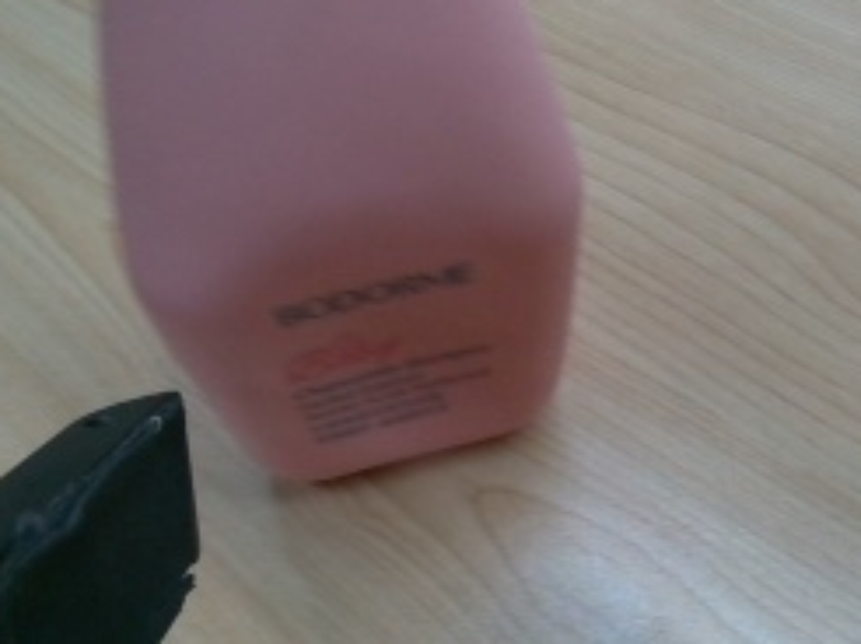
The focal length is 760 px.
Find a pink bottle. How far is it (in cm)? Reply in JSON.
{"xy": [344, 222], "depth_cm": 10.1}
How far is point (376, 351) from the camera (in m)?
0.12
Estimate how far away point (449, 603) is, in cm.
14.7
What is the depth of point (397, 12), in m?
0.10
